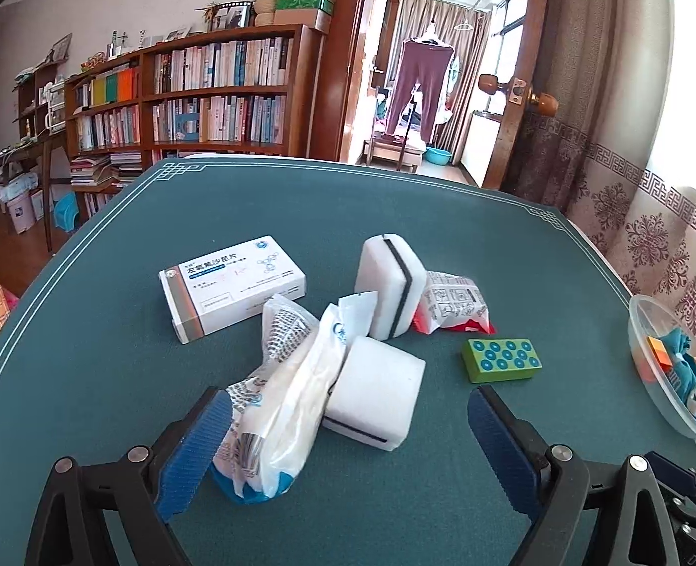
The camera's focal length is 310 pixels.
The camera depth at the surface at (203,247) is 0.27 m.
The camera depth at the surface at (124,374) is 0.16 m.
The distance of the surface at (444,307) from the surface at (192,123) is about 1.43 m.
Between the surface at (349,343) and the surface at (192,123), the greater distance from the camera belongs to the surface at (192,123).
From the lens, the surface at (223,509) is about 0.11 m away.
The surface at (349,343) and the surface at (599,429) sit about 0.22 m from each other.
The actual distance between the surface at (223,509) and the surface at (124,374) is close to 0.11 m.
By my estimate, the surface at (444,307) is 0.21 m from the camera.
